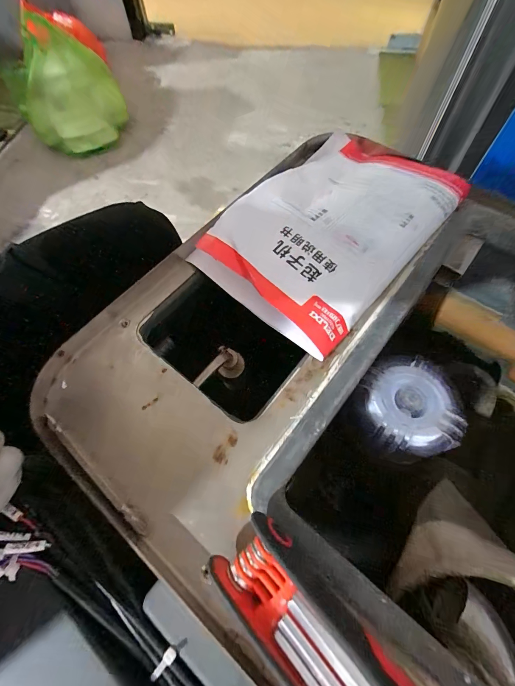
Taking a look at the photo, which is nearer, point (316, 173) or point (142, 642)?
point (142, 642)

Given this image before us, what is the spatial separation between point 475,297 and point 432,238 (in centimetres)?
12.1

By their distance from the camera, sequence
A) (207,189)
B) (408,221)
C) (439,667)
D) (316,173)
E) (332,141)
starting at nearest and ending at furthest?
(439,667), (408,221), (316,173), (332,141), (207,189)

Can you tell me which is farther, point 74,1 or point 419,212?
point 74,1

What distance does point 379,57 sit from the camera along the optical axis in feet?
4.408

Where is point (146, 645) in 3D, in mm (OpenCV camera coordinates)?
(-55, 148, 150)

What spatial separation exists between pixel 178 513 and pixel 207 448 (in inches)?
1.45

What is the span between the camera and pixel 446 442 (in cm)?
23.6

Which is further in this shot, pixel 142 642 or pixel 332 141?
pixel 332 141

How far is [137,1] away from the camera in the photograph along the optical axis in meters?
1.501

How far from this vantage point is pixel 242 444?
0.187 m

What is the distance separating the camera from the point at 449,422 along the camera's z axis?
23.7 cm

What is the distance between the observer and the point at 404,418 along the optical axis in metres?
0.243

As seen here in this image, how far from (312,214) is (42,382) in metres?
0.219

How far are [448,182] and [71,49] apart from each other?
5.328 feet

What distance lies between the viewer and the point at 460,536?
207 mm

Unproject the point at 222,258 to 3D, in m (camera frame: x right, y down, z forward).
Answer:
(-0.025, -0.062, 0.225)

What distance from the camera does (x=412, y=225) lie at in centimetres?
23.7

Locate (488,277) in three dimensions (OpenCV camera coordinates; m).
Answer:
(0.225, -0.064, 0.300)

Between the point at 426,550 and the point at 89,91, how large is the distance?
1955 mm

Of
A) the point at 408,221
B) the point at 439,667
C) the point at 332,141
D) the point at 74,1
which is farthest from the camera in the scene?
the point at 74,1

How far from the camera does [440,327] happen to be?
36.4 centimetres

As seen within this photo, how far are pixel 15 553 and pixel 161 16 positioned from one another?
2.889m
